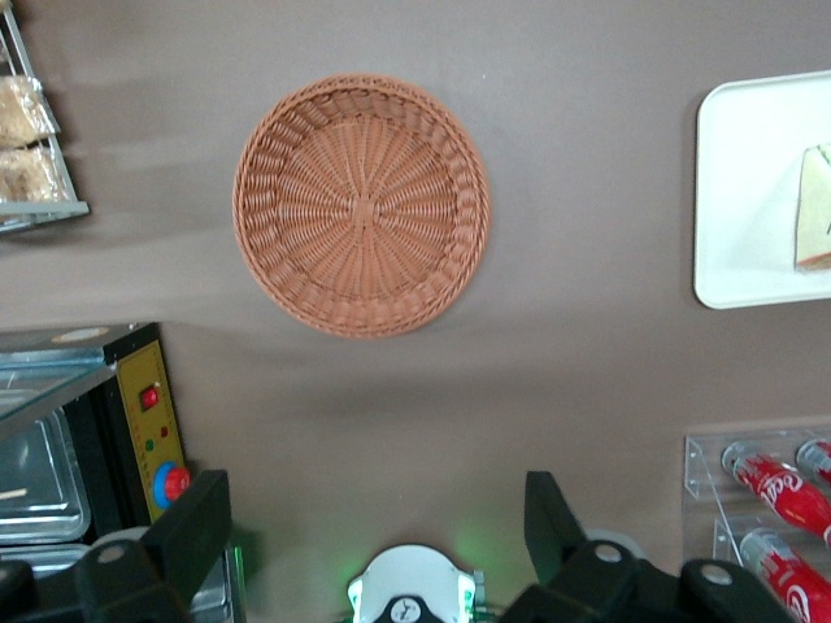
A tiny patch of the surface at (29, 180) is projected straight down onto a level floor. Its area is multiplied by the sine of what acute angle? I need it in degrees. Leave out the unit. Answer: 70
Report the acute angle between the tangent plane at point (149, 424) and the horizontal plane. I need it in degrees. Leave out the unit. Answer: 89
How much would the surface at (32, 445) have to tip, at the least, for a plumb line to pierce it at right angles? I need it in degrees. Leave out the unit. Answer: 5
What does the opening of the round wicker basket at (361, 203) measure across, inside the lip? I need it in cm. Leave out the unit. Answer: 27.7
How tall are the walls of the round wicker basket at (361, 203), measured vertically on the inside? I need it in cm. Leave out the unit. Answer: 4.2
